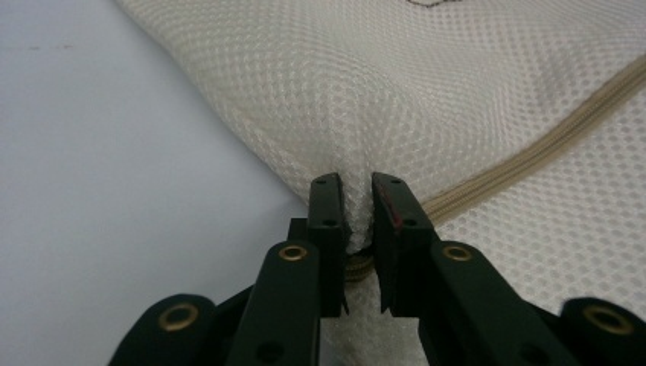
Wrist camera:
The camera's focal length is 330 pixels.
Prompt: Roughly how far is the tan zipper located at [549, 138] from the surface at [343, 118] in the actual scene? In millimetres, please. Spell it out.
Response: Ninety-nine millimetres.

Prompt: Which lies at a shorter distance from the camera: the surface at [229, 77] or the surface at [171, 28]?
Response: The surface at [229, 77].

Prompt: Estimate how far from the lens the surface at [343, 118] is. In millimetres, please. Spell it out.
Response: One hundred six millimetres.

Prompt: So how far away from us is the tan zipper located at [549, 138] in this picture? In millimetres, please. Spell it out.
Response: One hundred forty-three millimetres.

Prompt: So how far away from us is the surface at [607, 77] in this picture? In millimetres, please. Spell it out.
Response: One hundred forty-eight millimetres.

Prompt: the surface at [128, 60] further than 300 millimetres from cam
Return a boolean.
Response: False

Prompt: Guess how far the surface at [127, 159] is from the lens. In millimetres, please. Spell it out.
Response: One hundred twenty-nine millimetres.

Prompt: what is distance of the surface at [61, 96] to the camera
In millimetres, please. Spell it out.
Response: One hundred forty-one millimetres.

